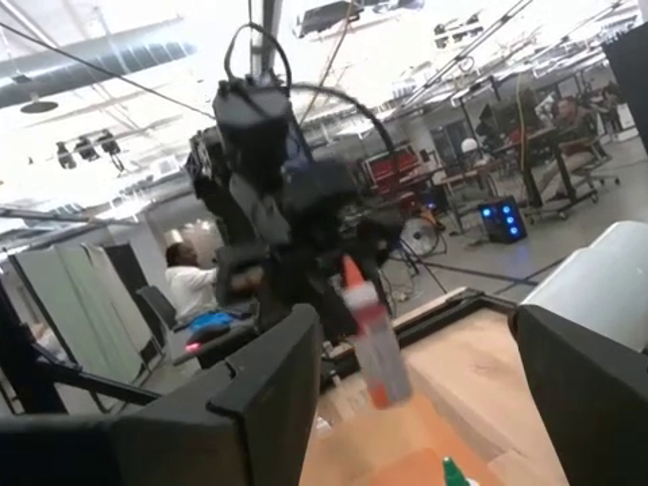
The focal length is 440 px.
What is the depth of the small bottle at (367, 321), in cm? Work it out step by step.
Real size ≈ 12.5 cm
Endpoints: (345, 255), (395, 404)
Apparent size = √((395 − 345)² + (404 − 255)²) = 157 px
Depth = focal length × real size ÷ apparent size = 440 × 12.5 ÷ 157 = 35.0 cm
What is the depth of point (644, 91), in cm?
470.6
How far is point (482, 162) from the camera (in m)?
5.12
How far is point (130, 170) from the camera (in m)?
4.61
